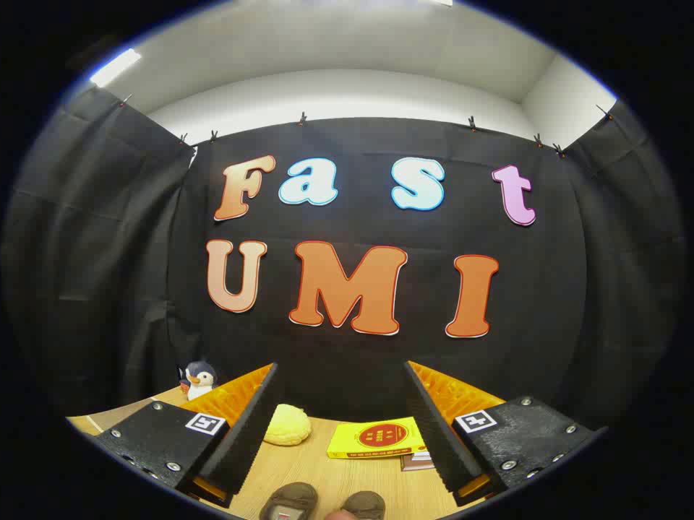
[INFO] far object the small grey-and-white plush penguin at (x=198, y=380) vs the surface at (x=168, y=252): The surface at (x=168, y=252).
[INFO] estimated depth of the surface at (x=378, y=300): 74.0 cm.
[INFO] viewer distance to the surface at (x=359, y=362): 71.5 cm.
